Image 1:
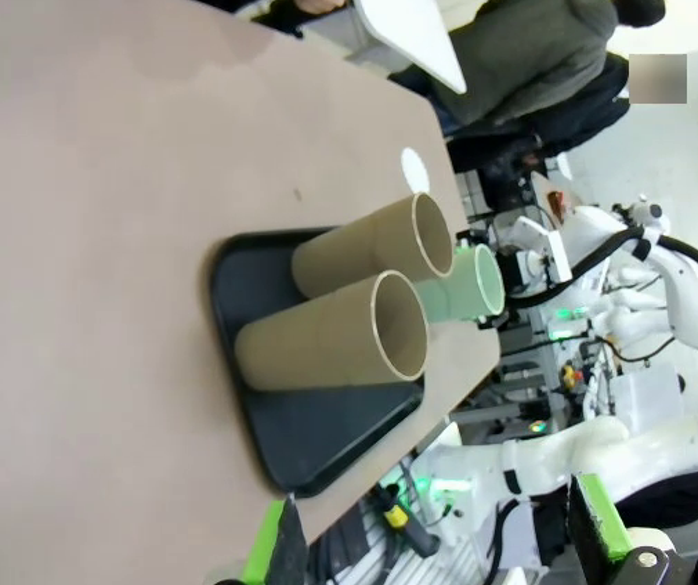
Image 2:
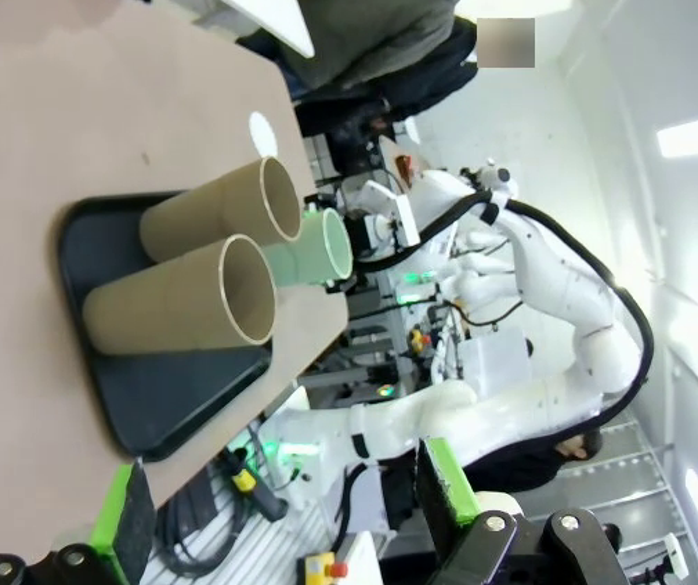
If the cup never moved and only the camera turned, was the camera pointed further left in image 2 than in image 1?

No

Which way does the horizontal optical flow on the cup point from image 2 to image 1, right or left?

Right

